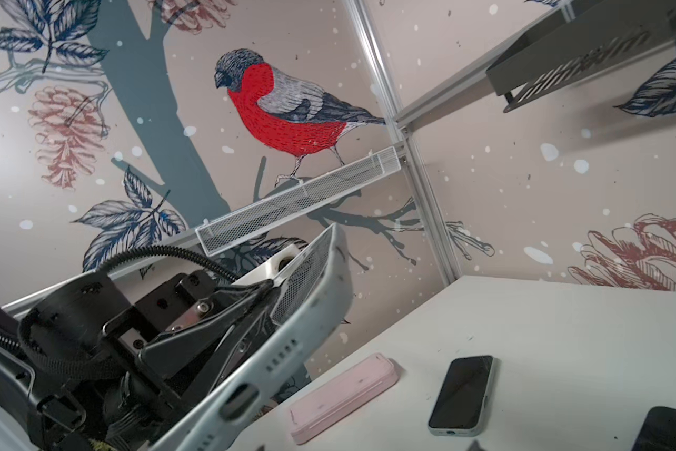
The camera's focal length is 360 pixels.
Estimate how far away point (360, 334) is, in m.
0.895
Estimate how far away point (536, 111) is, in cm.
63.0
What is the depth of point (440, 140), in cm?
84.3
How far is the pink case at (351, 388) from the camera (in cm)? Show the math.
Actual size ≈ 19.8 cm
Endpoints: (291, 428), (391, 362)
Size in the image = √((391 - 291)² + (428 - 362)²) = 120 px
Distance from the camera = focal length · actual size / size in the image = 360 · 19.8 / 120 = 59.4 cm
